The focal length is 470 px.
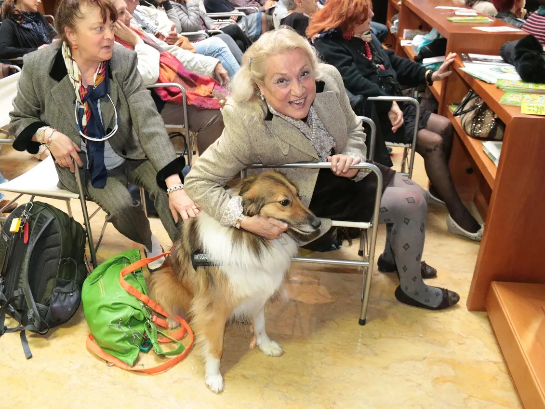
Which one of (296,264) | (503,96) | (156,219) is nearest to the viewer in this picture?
(503,96)

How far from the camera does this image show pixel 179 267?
74.5 inches

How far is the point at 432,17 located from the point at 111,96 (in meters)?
2.29

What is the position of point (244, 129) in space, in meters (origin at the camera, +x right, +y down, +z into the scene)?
(-0.10, -0.27, 1.71)

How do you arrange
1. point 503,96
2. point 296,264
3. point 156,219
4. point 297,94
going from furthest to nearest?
point 156,219 → point 296,264 → point 503,96 → point 297,94

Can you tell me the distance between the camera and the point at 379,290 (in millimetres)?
2355

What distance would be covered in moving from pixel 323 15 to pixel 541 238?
5.34 feet

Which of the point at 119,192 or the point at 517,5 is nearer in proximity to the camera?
the point at 119,192

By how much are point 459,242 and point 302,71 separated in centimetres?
160

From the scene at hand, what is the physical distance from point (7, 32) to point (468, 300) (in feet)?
12.8

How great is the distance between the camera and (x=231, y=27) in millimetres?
4268

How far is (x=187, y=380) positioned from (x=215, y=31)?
3282mm

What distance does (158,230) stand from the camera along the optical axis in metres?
2.89

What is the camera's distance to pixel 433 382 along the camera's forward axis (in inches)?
72.1

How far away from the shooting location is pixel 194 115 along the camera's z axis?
2.92 meters

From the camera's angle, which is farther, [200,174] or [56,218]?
[56,218]

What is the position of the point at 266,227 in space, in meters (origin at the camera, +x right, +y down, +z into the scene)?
(-0.02, 0.08, 1.61)

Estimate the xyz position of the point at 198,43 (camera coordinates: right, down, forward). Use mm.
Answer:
(-574, -1247, 3616)

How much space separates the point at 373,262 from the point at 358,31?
140 centimetres

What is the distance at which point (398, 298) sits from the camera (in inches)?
88.8

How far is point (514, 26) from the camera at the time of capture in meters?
3.11

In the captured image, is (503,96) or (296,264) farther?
(296,264)

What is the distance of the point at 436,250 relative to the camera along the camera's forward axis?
8.73ft
